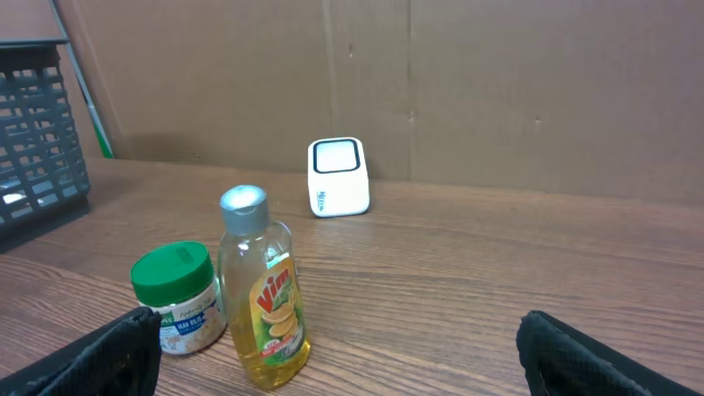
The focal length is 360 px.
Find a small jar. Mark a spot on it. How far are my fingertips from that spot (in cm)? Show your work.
Where the fingertips would meet: pixel (348, 327), depth ≈ 9.5 cm
Small jar: pixel (172, 274), depth ≈ 29.9 cm
Forward = object depth - fingertip depth = 29.9 - 9.5 = 20.4 cm
Right of the fingertips ≈ -14.9 cm
Down from the fingertips ≈ 3.1 cm
Straight-line distance = √(forward² + right² + down²) = √(20.4² + (-14.9)² + 3.1²) = 25.5 cm
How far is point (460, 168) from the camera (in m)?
0.606
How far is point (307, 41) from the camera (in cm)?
61.5
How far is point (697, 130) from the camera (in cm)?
46.1
